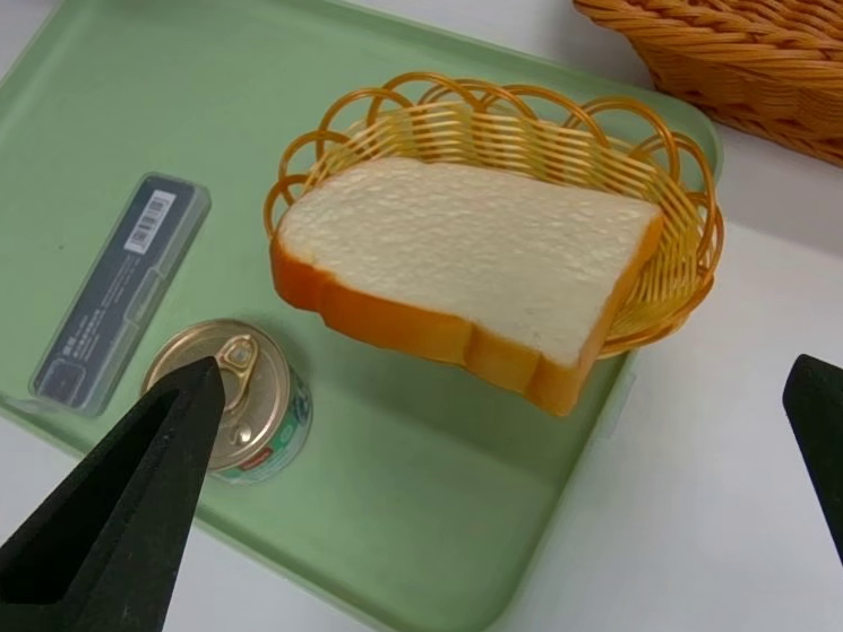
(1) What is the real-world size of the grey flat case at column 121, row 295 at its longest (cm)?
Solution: roughly 13 centimeters
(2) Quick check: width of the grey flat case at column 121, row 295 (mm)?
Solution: roughly 37 millimeters
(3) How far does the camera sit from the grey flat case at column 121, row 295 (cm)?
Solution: roughly 35 centimeters
